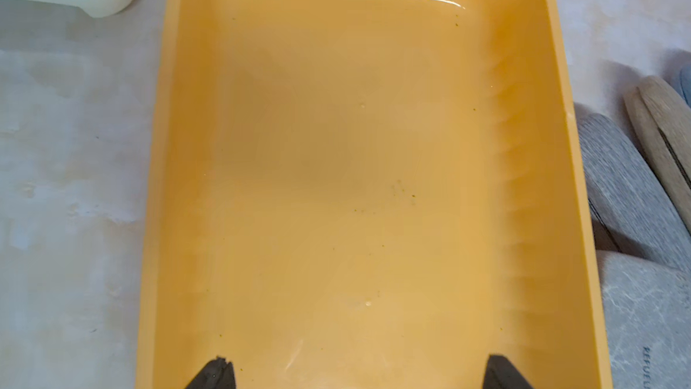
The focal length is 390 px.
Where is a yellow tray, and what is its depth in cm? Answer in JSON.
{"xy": [368, 244], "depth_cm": 27.1}
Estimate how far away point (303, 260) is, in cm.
26.1
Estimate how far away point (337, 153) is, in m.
0.281
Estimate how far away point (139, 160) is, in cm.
25.7
